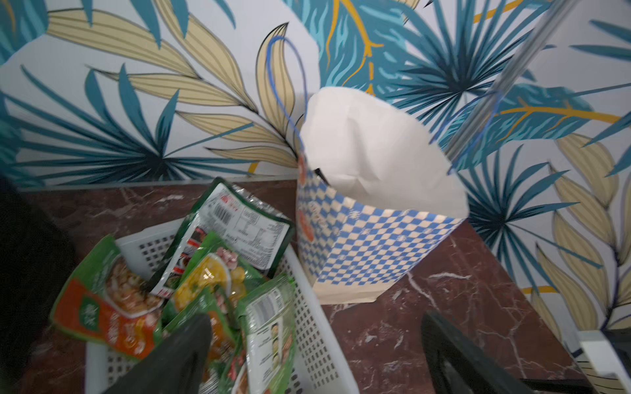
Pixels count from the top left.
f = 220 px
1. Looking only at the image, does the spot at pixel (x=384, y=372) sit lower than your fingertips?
Yes.
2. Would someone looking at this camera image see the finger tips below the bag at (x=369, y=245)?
Yes.
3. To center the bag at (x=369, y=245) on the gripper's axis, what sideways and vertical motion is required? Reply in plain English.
It's 7.4 cm to the right and 10.4 cm down.
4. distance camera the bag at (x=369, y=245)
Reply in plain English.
Roughly 30.0 cm.
